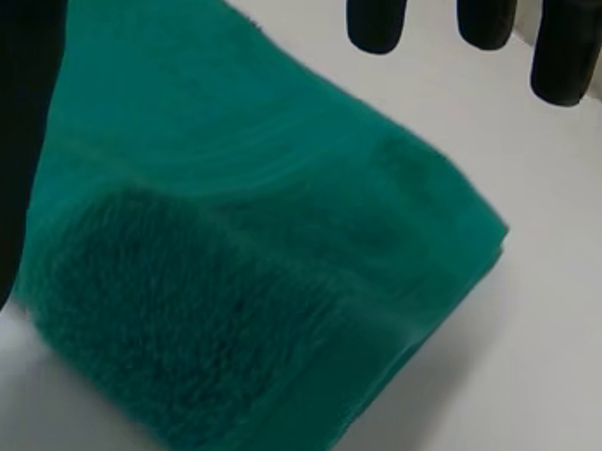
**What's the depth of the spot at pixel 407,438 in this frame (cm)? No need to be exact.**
Maybe 20 cm.

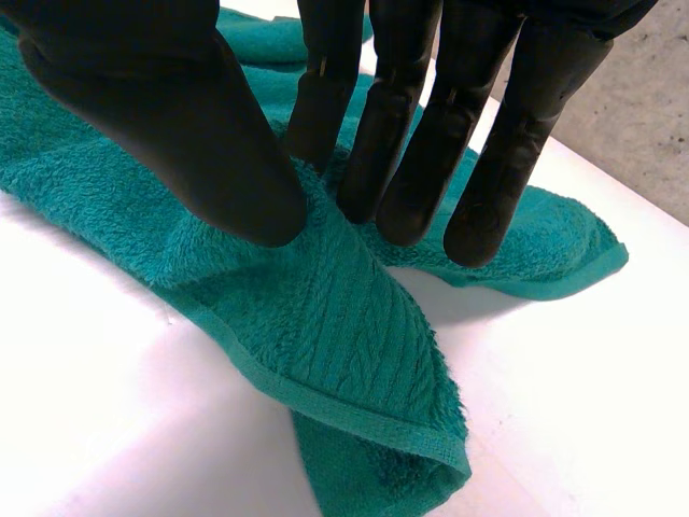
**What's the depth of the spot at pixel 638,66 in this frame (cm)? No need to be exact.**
Maybe 53 cm.

